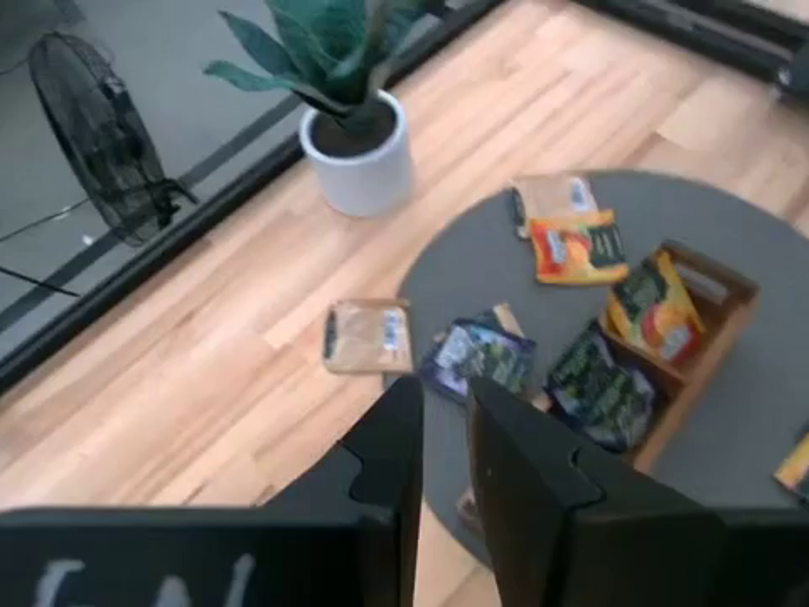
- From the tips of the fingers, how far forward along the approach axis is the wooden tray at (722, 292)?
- 27.1 centimetres
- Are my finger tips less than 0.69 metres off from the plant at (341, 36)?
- Yes
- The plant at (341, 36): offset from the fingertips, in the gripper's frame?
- Left by 5.1 centimetres, up by 10.7 centimetres and forward by 34.9 centimetres
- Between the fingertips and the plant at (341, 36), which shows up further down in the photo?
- The fingertips
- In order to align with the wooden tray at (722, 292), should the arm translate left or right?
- Right
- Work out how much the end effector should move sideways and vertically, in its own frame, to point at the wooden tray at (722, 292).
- Right by 22.2 centimetres and down by 6.6 centimetres
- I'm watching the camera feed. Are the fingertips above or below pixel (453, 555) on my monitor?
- Above
